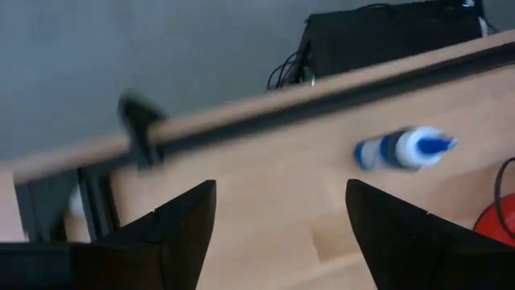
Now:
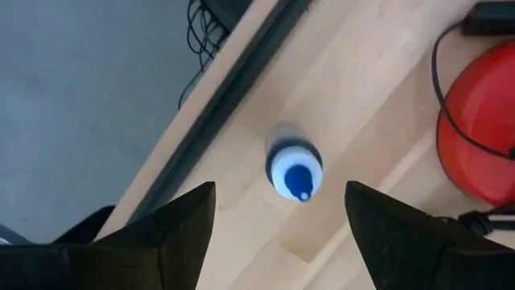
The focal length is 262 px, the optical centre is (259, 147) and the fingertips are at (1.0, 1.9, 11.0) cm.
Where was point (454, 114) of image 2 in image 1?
[502, 212]
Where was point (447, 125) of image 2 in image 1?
[494, 216]
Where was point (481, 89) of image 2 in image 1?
out of view
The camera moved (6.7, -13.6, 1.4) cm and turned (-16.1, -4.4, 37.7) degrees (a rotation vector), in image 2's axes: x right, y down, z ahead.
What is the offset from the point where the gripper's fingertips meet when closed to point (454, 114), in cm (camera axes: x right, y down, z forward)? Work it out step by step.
Same point in image 1: (502, 212)
Lens distortion: small
Corrected for the turn = (502, 212) rotated by (16.1, 4.4, -37.7) degrees = (520, -47)
Parallax in y = -47 − 114 = -161 px
Pixels from centre = -47 − 147 = -194 px
Depth = (focal length × move down − pixels from centre × move ahead) ÷ parallax = (262 × (-13.6) − (-194) × 1.4) ÷ (-161) = (-3563.2 − (-271.6)) ÷ (-161) = -3291.6 ÷ (-161) = 20.4 cm
Right of the camera ≈ 15.4 cm
Down from the camera ≈ -2.6 cm
Offset = (right, down, depth) − fingertips = (15.4, -2.6, 20.4) − (1.0, 1.9, 11.0) = (14.4, -4.5, 9.4) cm
Would the fingertips close on that exact spot? no
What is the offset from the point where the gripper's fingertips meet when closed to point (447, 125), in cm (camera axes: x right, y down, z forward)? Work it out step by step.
Same point in image 1: (494, 216)
Lens distortion: small
Corrected for the turn = (494, 216) rotated by (16.1, 4.4, -37.7) degrees = (513, -36)
Parallax in y = -36 − 125 = -161 px
Pixels from centre = -36 − 147 = -183 px
Depth = (focal length × move down − pixels from centre × move ahead) ÷ parallax = (262 × (-13.6) − (-183) × 1.4) ÷ (-161) = (-3563.2 − (-256.2)) ÷ (-161) = -3307 ÷ (-161) = 20.5 cm
Right of the camera ≈ 14.9 cm
Down from the camera ≈ -1.8 cm
Offset = (right, down, depth) − fingertips = (14.9, -1.8, 20.5) − (1.0, 1.9, 11.0) = (13.9, -3.7, 9.5) cm
Would the fingertips close on that exact spot? no
